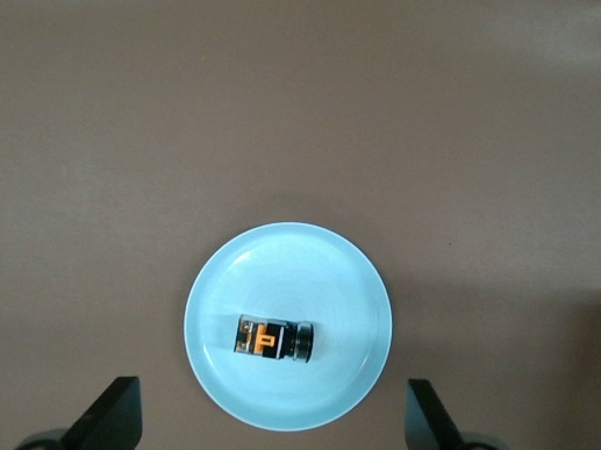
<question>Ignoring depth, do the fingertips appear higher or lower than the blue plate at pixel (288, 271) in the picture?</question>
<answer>lower</answer>
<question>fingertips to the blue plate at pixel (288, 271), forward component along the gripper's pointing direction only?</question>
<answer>0.257 meters</answer>
